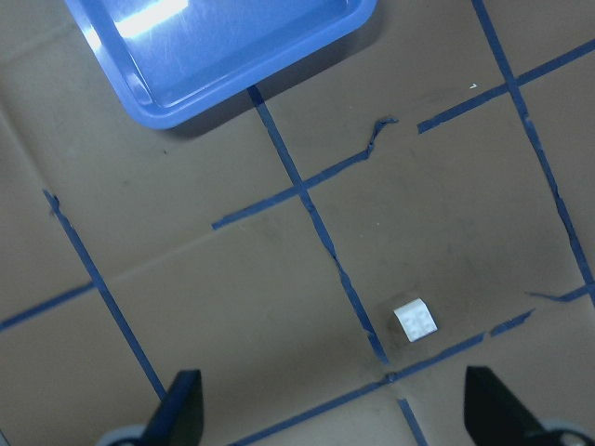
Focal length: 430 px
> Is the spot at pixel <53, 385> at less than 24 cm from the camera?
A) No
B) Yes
A
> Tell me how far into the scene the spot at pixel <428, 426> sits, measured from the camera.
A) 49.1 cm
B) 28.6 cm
A
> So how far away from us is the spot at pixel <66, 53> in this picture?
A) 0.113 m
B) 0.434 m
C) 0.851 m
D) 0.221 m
B
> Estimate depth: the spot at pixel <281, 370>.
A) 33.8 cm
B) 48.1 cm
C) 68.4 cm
B
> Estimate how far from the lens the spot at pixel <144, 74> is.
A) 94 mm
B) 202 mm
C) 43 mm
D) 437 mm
D
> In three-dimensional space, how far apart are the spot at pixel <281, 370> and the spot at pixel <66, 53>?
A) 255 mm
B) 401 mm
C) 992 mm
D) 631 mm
B
